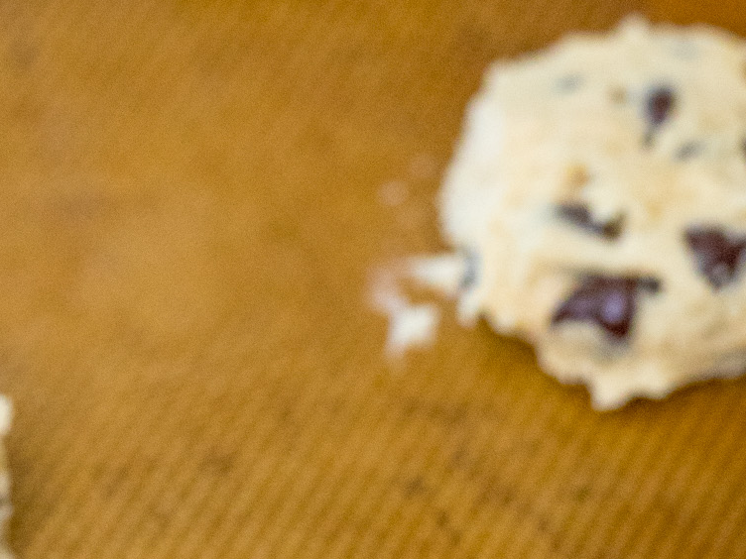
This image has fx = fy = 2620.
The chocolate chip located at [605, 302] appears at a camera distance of 29.6 cm.
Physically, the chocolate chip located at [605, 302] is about 1.3 cm in length.
